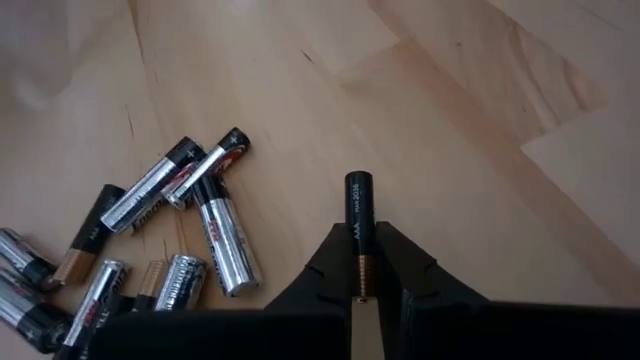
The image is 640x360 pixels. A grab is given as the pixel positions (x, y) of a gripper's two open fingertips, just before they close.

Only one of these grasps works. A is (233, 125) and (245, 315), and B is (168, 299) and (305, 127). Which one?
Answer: A

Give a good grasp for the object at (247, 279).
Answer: [[103, 234], [256, 200]]

